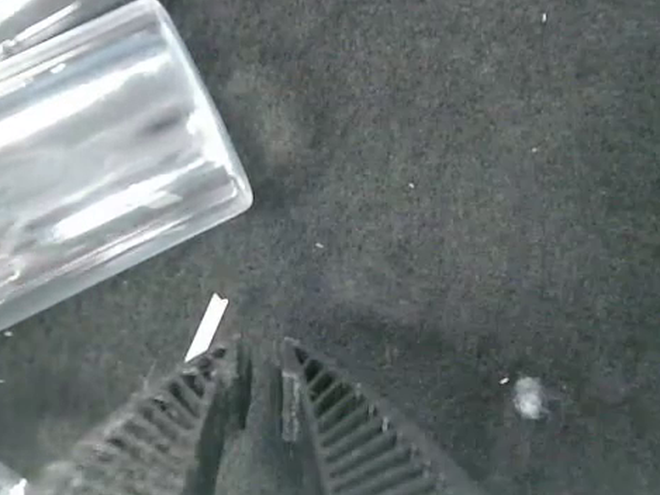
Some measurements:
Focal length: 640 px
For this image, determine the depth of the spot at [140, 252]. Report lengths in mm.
138 mm.
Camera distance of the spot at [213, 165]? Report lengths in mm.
135 mm.
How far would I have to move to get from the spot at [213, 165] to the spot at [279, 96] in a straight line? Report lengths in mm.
23 mm.
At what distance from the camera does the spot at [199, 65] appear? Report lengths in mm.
142 mm.
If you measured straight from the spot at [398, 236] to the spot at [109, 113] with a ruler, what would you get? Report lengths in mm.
67 mm.
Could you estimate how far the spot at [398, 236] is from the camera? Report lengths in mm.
142 mm.
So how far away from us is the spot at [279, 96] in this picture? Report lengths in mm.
143 mm.
